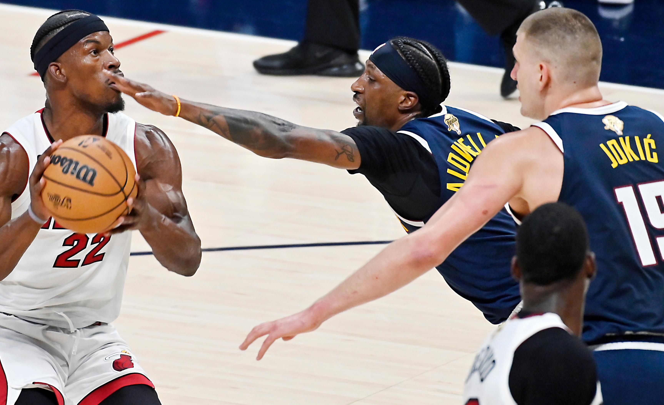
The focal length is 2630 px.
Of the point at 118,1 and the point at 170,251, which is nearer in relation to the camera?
the point at 170,251

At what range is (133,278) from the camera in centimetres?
1303

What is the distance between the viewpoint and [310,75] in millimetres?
20249

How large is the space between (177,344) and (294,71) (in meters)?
8.83

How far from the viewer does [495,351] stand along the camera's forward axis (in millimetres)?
5672

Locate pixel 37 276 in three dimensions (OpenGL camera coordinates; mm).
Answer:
(-916, -231, -8191)

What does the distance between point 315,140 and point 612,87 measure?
1144 cm

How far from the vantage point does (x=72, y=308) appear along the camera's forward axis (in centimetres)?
834

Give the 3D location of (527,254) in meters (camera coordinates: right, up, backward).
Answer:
(0.43, -0.11, -5.74)

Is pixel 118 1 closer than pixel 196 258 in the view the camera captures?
No

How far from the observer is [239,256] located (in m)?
13.6

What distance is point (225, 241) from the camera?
13986 millimetres

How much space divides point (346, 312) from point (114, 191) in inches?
203

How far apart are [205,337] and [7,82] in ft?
25.6

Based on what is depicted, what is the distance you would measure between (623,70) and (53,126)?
13.1 metres

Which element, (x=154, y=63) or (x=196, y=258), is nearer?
(x=196, y=258)

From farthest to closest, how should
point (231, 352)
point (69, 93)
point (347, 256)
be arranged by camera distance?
point (347, 256), point (231, 352), point (69, 93)

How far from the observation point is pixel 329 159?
847cm

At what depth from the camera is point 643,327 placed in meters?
7.00

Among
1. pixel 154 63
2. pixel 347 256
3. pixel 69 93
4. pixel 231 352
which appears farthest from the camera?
pixel 154 63

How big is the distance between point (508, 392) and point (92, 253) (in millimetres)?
3004

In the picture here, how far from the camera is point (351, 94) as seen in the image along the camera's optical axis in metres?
19.0

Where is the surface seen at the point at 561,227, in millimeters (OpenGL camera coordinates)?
(497, -54, -5686)
